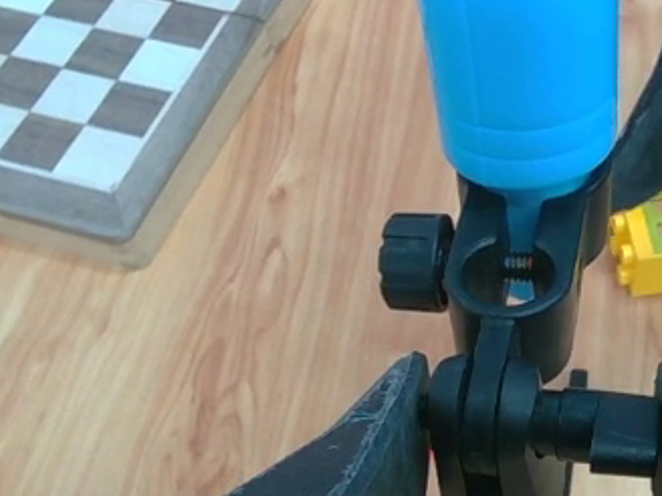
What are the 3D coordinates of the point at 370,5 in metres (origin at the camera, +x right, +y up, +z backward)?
(0.024, 0.139, -0.514)

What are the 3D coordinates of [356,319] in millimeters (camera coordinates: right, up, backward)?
(12, -32, -400)

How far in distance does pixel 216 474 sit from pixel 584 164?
26.6 cm

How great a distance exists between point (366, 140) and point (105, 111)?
0.124 metres

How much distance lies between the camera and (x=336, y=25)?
20.01 inches

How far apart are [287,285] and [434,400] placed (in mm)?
286

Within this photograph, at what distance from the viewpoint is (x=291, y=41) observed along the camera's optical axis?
507 millimetres

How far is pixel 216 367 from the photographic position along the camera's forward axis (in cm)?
40.0

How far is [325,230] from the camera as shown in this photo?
0.431 m

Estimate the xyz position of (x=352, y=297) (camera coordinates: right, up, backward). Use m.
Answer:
(0.011, -0.023, -0.407)

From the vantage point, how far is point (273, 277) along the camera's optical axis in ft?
1.382

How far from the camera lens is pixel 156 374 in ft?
1.328

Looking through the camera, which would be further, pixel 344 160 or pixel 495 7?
pixel 344 160

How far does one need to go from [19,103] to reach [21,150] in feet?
0.101

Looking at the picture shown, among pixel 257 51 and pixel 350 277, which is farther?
pixel 257 51

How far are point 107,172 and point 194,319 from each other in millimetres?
83

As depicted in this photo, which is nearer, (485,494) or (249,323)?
(485,494)

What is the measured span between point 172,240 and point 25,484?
4.87 inches

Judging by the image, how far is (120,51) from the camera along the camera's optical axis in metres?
0.485

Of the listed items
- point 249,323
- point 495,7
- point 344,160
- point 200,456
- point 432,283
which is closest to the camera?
point 495,7

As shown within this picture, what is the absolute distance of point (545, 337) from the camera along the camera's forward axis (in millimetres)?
138

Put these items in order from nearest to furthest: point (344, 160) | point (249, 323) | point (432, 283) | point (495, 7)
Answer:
point (495, 7), point (432, 283), point (249, 323), point (344, 160)

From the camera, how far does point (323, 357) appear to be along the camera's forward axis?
1.286 feet
